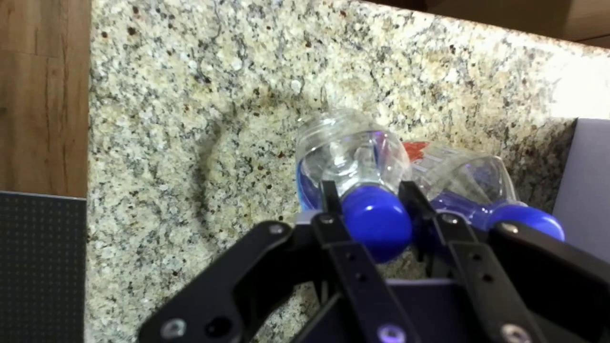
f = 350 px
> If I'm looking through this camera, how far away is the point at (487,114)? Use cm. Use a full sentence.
The photo places the point at (487,114) at a depth of 34.2 centimetres.
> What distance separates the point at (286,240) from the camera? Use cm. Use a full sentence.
The range from the camera to the point at (286,240) is 11.6 centimetres.
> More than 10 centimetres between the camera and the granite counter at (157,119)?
Yes.
